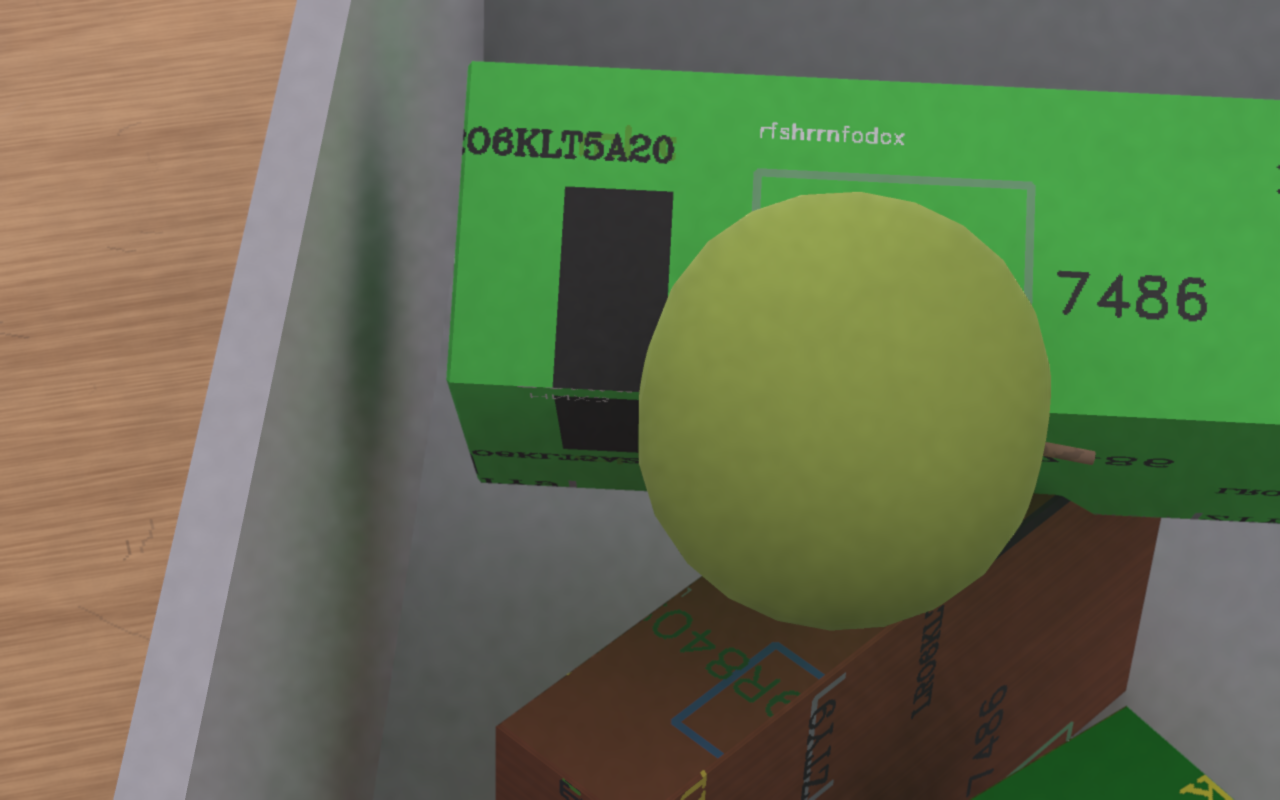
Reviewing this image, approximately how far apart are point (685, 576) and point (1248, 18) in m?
0.260

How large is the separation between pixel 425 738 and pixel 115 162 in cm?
23.9

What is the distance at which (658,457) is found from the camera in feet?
1.769

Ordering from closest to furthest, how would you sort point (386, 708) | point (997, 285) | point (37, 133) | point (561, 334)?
point (997, 285), point (561, 334), point (386, 708), point (37, 133)

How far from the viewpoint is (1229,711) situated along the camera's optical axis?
0.752 meters

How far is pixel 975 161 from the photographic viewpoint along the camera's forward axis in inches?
23.70

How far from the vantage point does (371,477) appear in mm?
674

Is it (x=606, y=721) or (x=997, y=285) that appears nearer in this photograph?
(x=997, y=285)

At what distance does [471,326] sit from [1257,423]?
5.85 inches

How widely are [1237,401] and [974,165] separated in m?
0.067

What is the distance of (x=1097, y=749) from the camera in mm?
647

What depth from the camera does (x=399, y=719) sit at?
74.1cm

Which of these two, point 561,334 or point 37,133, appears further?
point 37,133

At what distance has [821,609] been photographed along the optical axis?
0.538 meters

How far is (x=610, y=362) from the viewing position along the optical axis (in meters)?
0.594

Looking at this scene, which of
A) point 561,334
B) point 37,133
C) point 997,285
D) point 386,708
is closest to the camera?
point 997,285

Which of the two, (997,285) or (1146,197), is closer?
(997,285)

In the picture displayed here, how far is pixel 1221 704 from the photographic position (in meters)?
0.753

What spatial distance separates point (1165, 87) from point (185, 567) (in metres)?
0.520

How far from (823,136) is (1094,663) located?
18.3 cm

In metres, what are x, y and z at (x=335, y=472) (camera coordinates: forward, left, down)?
(0.604, 0.058, 0.014)

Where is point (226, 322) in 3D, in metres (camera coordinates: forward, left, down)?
(0.514, 0.067, -0.013)

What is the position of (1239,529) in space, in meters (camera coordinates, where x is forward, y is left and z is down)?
(0.798, -0.152, 0.033)
